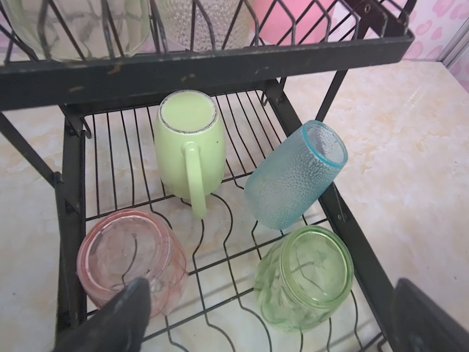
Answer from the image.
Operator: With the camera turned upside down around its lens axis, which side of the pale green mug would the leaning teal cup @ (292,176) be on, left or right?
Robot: left
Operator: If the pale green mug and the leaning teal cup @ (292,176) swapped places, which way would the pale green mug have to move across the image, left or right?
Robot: right
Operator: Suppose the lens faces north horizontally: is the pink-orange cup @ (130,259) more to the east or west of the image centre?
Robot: west
